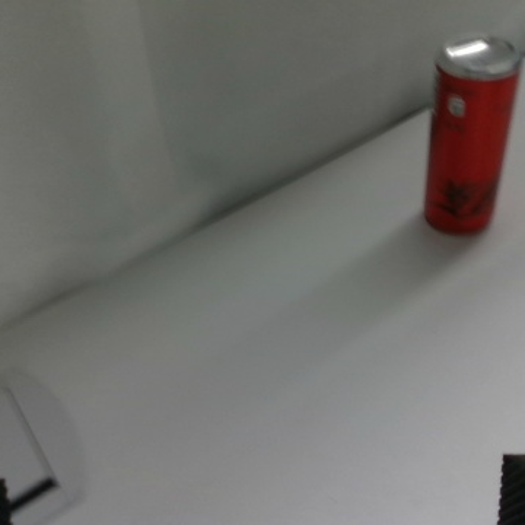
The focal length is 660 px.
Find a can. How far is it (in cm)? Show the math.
Location: (477, 60)
Endpoints: (452, 232), (482, 36)
Size in pixels = √((482 − 452)² + (232 − 36)²) = 198 px
True size ≈ 13.5 cm
Depth = focal length × true size / size in pixels = 660 × 13.5 / 198 = 45.0 cm
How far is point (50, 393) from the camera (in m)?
0.450
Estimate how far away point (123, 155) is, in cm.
46.8
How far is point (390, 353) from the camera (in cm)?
42.6
